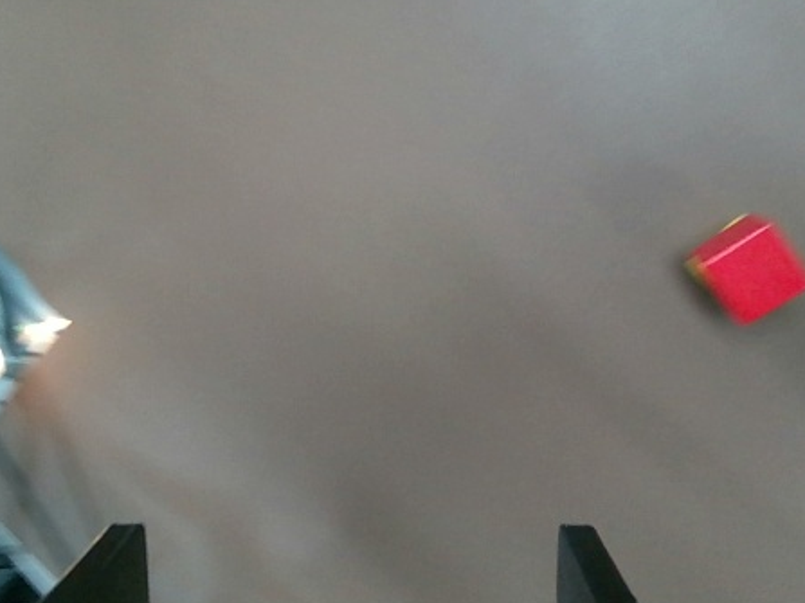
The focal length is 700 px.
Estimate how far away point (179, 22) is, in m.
0.60
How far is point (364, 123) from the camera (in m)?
0.58
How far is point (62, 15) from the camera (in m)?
0.62
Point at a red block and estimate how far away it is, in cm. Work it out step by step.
Pixel: (748, 269)
Edges: (711, 297), (789, 241)
Span in pixels = sqrt((789 - 711)^2 + (297 - 241)^2) = 96 px
Physical span: about 6.3 cm
Depth = focal length * physical span / span in pixels = 700 * 6.3 / 96 = 45.9 cm
